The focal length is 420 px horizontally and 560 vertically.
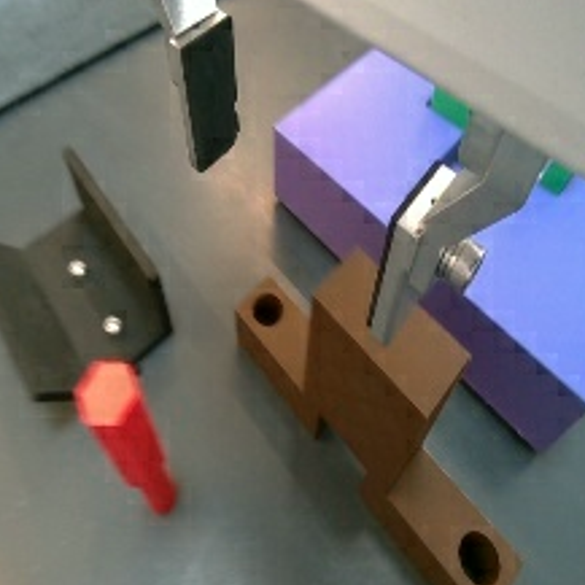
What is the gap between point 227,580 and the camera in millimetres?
217

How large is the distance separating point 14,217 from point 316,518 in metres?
0.293

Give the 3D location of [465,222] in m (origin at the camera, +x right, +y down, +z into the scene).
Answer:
(0.040, -0.012, 0.101)

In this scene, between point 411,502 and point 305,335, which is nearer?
point 411,502

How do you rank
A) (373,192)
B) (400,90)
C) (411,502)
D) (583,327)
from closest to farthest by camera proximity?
(411,502)
(583,327)
(373,192)
(400,90)

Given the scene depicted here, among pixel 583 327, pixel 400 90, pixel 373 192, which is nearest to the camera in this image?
pixel 583 327

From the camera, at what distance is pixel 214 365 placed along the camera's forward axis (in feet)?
0.905

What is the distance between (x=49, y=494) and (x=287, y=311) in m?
0.161

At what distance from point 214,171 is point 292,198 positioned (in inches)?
3.09

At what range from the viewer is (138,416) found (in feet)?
0.537

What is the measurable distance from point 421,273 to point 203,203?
258mm

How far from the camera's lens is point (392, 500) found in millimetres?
213

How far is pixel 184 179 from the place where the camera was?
1.166 feet

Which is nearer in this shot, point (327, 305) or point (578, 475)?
point (327, 305)

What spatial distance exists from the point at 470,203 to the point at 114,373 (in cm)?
13.2

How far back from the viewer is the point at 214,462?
0.807 feet

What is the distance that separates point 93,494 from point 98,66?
34.0cm

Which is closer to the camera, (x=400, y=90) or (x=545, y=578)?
(x=545, y=578)

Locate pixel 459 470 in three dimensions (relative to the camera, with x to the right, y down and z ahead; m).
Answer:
(0.099, 0.079, 0.251)

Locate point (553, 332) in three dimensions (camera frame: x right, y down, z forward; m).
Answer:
(0.141, 0.017, 0.233)

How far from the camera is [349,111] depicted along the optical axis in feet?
1.039

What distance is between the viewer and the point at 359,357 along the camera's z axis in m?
0.175

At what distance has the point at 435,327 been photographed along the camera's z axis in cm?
17.6
